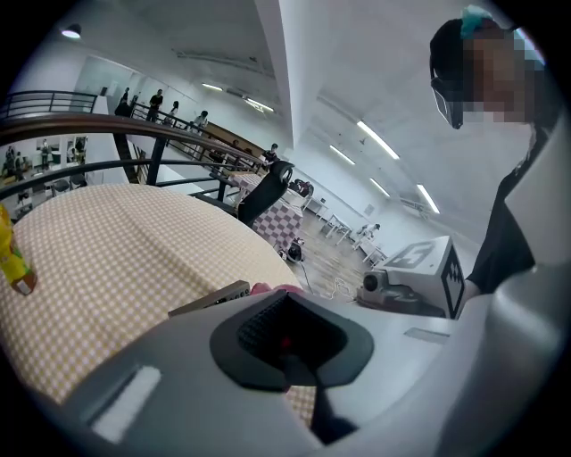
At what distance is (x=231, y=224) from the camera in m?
0.59

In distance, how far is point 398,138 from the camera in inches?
111.86

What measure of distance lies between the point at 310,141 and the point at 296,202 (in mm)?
5628

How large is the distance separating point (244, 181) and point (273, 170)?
19.31 inches

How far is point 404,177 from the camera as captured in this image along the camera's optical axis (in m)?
4.31

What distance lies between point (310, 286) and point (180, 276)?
6.272 ft

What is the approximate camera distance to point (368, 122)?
123.22 inches

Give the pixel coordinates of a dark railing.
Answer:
(156, 159)

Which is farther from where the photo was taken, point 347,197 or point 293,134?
point 347,197

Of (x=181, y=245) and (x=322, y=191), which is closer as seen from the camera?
(x=181, y=245)

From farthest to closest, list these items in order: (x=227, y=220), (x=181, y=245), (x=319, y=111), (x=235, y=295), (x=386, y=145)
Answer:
(x=319, y=111) → (x=386, y=145) → (x=227, y=220) → (x=181, y=245) → (x=235, y=295)

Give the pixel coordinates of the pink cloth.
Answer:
[267,288]

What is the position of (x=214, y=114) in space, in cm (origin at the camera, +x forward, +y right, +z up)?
(493.2, -345.0, 541.9)

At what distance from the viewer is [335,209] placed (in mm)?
6694

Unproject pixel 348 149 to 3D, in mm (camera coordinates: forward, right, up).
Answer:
(5586, 2966, 3690)

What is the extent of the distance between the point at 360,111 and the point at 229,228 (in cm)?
465.9

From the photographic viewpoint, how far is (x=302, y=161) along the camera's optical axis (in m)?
6.15

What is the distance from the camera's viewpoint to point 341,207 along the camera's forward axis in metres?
6.66

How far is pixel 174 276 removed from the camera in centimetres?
26.5
